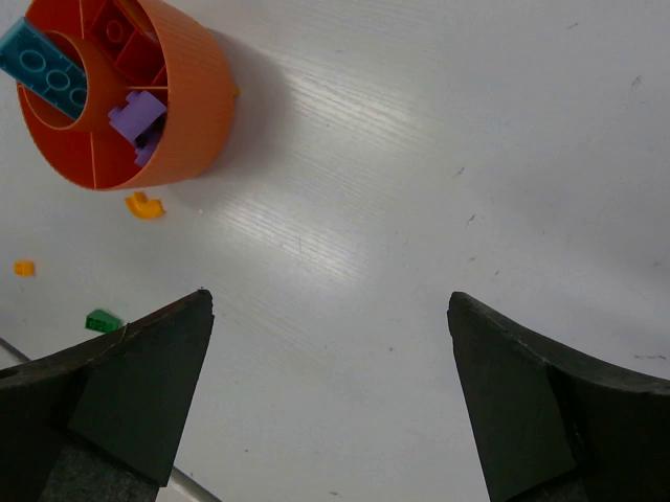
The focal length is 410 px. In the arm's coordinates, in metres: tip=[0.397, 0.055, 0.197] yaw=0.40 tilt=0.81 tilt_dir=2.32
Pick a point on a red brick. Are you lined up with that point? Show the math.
Red brick: at (117, 31)
Going straight down, the gripper lands at: (419, 245)
Offset right in the image ≈ -0.185 m
Offset up in the image ≈ 0.148 m
Image right, in the arm's axes = (cos(yaw), sin(yaw)) = (cos(0.40), sin(0.40)) = (0.921, 0.389)
Image up, in the arm's axes = (-sin(yaw), cos(yaw)) = (-0.389, 0.921)
Move = offset right × image right + offset up × image up = -0.185 × (0.921, 0.389) + 0.148 × (-0.389, 0.921) = (-0.228, 0.064) m
New position = tip + move = (0.397, 0.055) + (-0.228, 0.064) = (0.169, 0.119) m
Length of the move = √((-0.228)² + 0.064²) = 0.237 m
Lined up (within 0.02 m)? 0.237 ≥ 0.02, so no
